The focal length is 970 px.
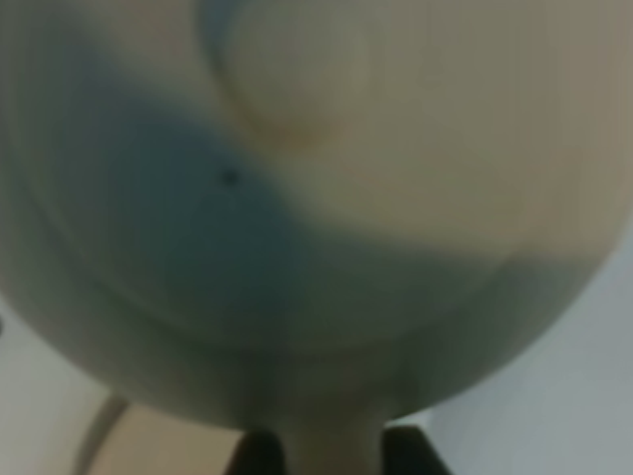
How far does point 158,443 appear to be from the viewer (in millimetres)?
284

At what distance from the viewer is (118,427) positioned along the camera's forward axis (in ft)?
0.86

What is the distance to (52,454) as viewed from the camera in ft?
0.80

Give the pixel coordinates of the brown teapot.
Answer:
(289,210)

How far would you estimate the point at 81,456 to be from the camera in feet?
0.84
